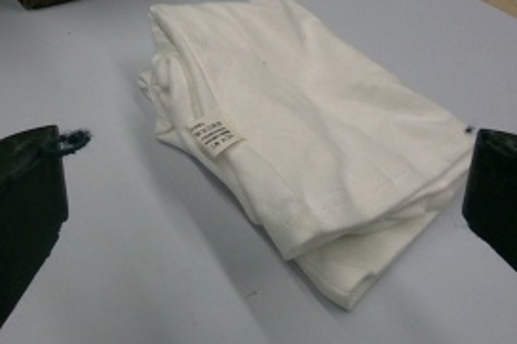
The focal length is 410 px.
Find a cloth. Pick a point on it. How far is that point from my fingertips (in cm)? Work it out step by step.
Where the fingertips would meet: pixel (262, 139), depth ≈ 11.2 cm
Cloth: pixel (301, 135), depth ≈ 19.9 cm
Forward = object depth - fingertip depth = 19.9 - 11.2 = 8.7 cm
Right of the fingertips ≈ 2.6 cm
Down from the fingertips ≈ 0.3 cm
Total distance = √(forward² + right² + down²) = √(8.7² + 2.6² + 0.3²) = 9.1 cm
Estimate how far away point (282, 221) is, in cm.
16.6
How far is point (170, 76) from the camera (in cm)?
21.6
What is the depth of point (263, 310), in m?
0.178
